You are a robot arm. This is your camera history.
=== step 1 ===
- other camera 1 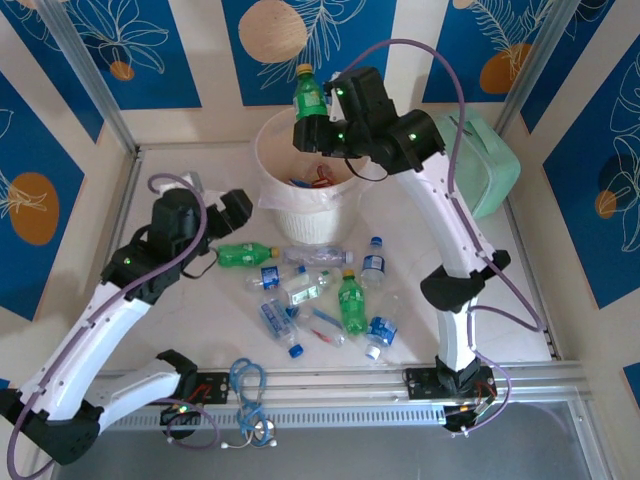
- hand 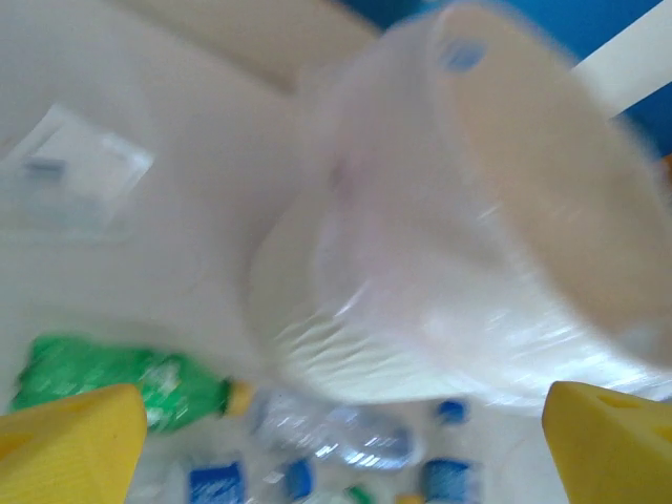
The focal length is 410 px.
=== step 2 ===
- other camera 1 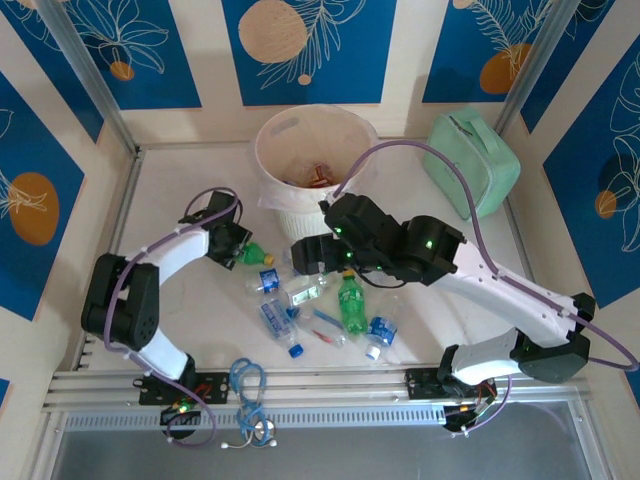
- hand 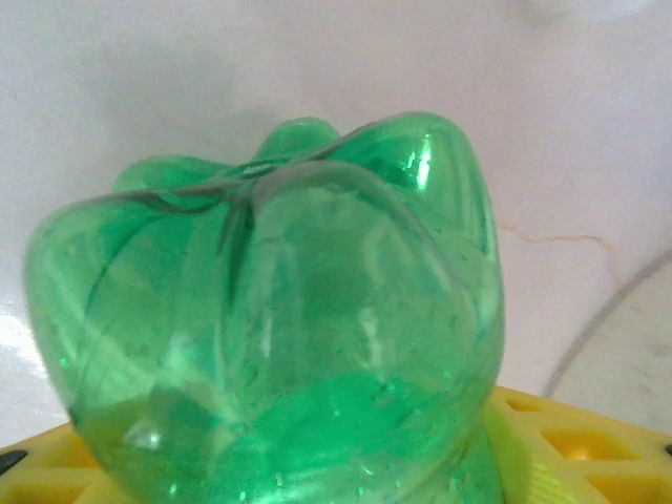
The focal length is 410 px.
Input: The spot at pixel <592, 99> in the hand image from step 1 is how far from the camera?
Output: 0.341 metres.
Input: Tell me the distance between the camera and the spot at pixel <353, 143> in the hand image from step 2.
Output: 0.108 metres.
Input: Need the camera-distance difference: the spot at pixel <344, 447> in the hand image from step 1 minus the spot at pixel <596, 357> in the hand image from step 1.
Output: 0.183 metres.
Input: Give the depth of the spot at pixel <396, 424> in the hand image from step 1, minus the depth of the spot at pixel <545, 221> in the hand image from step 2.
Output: 0.271 metres.
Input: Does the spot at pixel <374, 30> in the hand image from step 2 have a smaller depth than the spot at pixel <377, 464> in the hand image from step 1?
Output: Yes.
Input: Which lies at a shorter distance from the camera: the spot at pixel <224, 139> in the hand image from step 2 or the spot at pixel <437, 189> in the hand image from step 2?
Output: The spot at pixel <224, 139> in the hand image from step 2.
